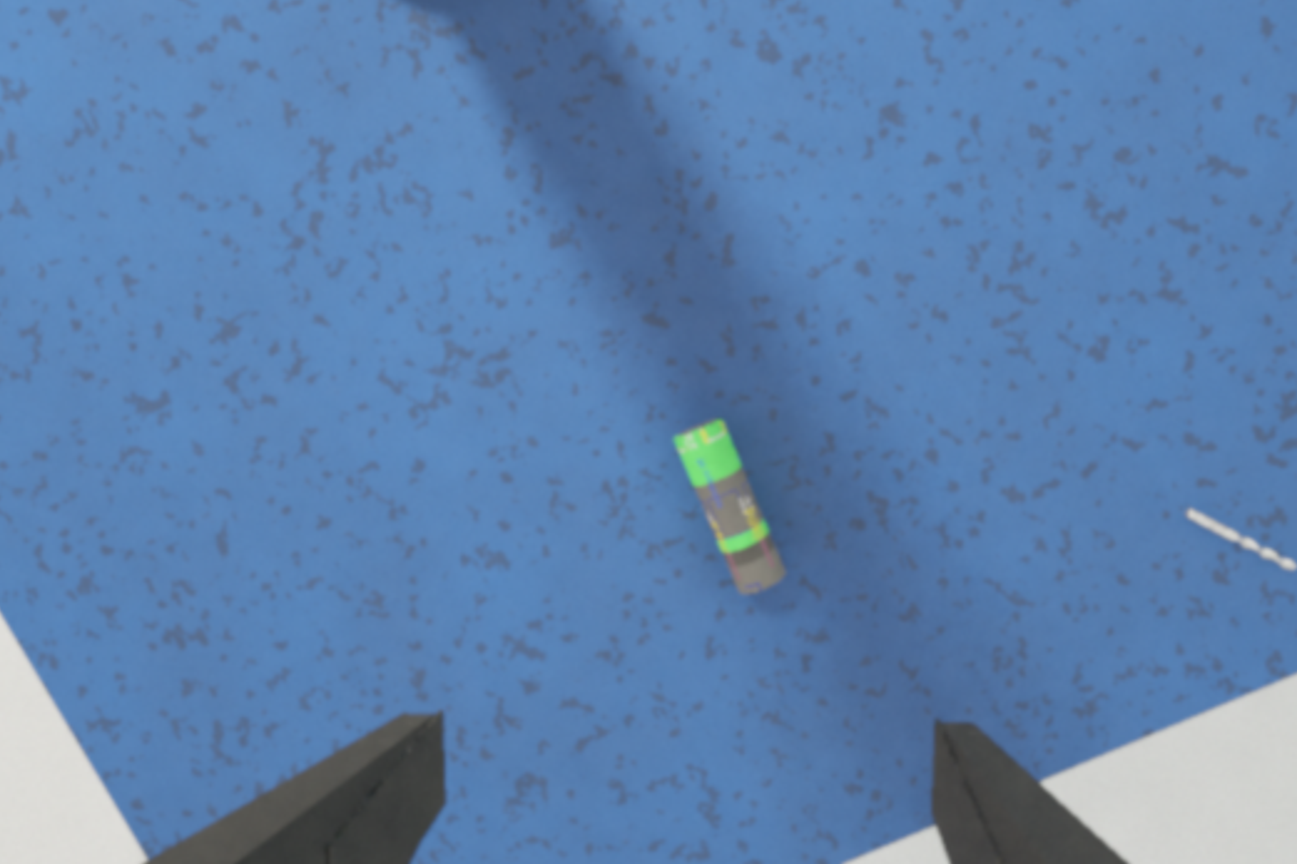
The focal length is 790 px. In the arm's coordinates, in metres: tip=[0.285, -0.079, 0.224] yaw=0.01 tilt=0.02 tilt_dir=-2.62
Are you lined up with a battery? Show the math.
Battery: pixel (730, 506)
Spot straight below the gripper: (739, 490)
Error right in the picture ≈ -0.003 m
Error up in the picture ≈ -0.007 m
Picture right, in the arm's axes = (cos(yaw), sin(yaw)) = (cos(0.01), sin(0.01)) = (1.000, 0.010)
Picture up, in the arm's axes = (-sin(yaw), cos(yaw)) = (-0.010, 1.000)
Move = error right × picture right + error up × picture up = -0.003 × (1.000, 0.010) + (-0.007) × (-0.010, 1.000) = (-0.003, -0.007) m
Goal = tip + move = (0.285, -0.079) + (-0.003, -0.007) = (0.282, -0.086) m
Distance to move = √((-0.003)² + (-0.007)²) = 0.008 m
Lined up (within 0.02 m)? 0.008 < 0.02, so yes
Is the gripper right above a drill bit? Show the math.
Drill bit: pixel (1233, 536)
Spot straight below the gripper: (739, 490)
Error right in the picture ≈ 0.205 m
Error up in the picture ≈ -0.019 m
Picture right, in the arm's axes = (cos(yaw), sin(yaw)) = (cos(0.01), sin(0.01)) = (1.000, 0.010)
Picture up, in the arm's axes = (-sin(yaw), cos(yaw)) = (-0.010, 1.000)
Move = error right × picture right + error up × picture up = 0.205 × (1.000, 0.010) + (-0.019) × (-0.010, 1.000) = (0.205, -0.017) m
Goal = tip + move = (0.285, -0.079) + (0.205, -0.017) = (0.490, -0.096) m
Distance to move = √(0.205² + (-0.017)²) = 0.206 m
Lined up (within 0.02 m)? 0.206 ≥ 0.02, so no
